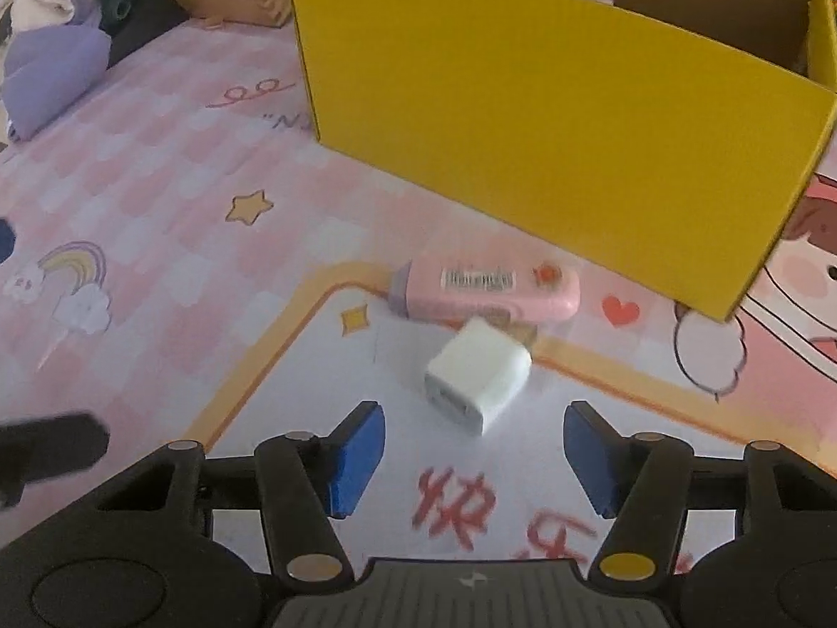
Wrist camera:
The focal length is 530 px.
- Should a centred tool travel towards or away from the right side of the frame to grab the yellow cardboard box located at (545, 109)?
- towards
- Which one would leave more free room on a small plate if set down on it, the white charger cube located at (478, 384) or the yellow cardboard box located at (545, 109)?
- the white charger cube
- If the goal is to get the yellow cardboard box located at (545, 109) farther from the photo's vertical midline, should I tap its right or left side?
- left
